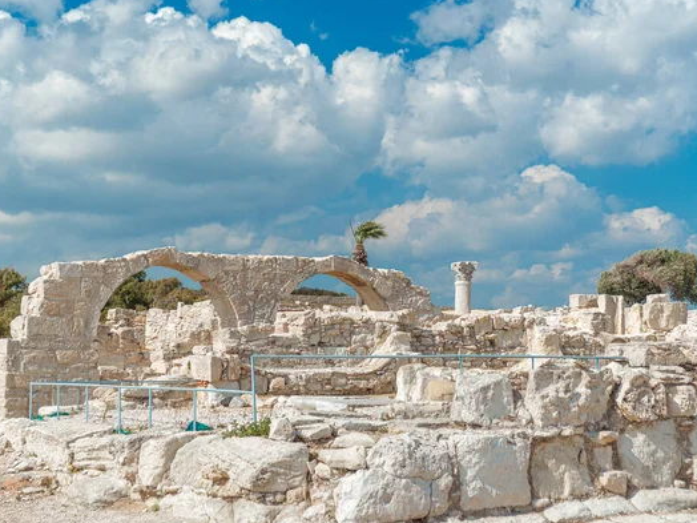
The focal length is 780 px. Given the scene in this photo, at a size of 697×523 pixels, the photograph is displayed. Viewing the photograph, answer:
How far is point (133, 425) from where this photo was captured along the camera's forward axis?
29.9 ft

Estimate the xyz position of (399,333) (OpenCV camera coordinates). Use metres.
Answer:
(0.88, 1.23, 13.34)

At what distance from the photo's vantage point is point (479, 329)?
15850 millimetres

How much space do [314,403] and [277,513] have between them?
1.75 meters

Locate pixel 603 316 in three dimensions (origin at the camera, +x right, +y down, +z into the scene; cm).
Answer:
(766, 164, 2347)

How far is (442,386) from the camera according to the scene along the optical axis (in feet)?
25.4

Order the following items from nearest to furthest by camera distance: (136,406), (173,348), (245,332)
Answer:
(136,406) → (245,332) → (173,348)

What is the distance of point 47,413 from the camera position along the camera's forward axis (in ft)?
37.3

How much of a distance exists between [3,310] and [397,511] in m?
38.1

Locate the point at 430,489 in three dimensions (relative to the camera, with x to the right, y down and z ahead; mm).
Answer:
(616, 1714, 5863)

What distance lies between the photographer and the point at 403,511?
571 cm

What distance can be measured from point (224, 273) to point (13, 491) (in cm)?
1377

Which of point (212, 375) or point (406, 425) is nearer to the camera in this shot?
point (406, 425)

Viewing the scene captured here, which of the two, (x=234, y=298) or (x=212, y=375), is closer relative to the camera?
(x=212, y=375)

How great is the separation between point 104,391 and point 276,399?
413cm

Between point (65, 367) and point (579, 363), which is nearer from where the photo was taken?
point (579, 363)

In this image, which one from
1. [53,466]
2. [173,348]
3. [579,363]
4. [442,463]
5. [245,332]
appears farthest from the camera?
[173,348]

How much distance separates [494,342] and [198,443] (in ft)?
32.8

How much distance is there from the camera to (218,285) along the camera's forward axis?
849 inches

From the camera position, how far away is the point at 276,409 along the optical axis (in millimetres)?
7490

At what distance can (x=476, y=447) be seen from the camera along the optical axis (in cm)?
611

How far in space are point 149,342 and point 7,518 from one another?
1983 centimetres

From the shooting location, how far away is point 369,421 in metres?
6.64
